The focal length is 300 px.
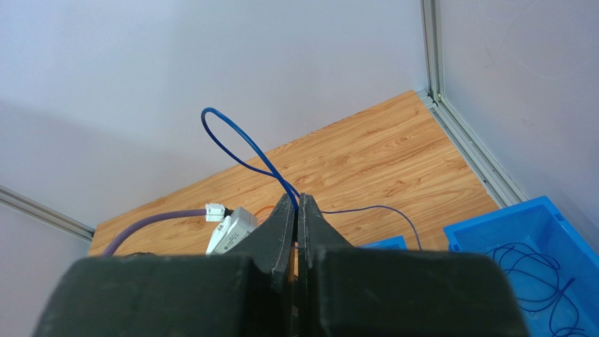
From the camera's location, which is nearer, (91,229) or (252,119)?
(252,119)

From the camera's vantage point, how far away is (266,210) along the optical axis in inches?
30.55

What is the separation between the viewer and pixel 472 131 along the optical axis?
0.716 meters

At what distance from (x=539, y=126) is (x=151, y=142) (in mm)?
839

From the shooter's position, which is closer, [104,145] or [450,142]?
[450,142]

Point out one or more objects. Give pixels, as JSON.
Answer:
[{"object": "thin blue-purple cable", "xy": [235, 144]}]

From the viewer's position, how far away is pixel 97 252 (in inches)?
37.06

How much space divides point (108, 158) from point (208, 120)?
30.4 cm

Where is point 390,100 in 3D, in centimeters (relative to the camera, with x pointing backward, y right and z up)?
(-82.7, 26.2, 18.4)

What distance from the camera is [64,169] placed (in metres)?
0.827

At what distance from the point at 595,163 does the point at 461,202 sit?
0.748 feet

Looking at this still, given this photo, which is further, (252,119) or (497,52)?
(252,119)

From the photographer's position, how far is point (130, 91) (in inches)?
26.98

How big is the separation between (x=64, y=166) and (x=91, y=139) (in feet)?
0.460

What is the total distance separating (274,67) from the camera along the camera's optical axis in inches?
27.62

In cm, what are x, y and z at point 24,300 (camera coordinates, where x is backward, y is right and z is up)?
(-80.1, -72.5, -35.7)

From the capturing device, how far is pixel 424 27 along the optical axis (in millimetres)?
681

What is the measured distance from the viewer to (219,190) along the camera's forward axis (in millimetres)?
886
